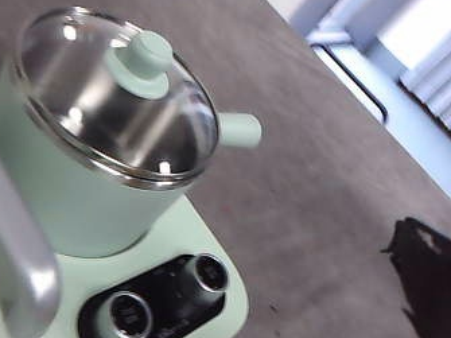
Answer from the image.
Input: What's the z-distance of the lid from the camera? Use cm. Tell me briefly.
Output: About 39.6 centimetres.
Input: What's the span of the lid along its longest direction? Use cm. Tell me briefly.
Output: 15.1 centimetres or so.
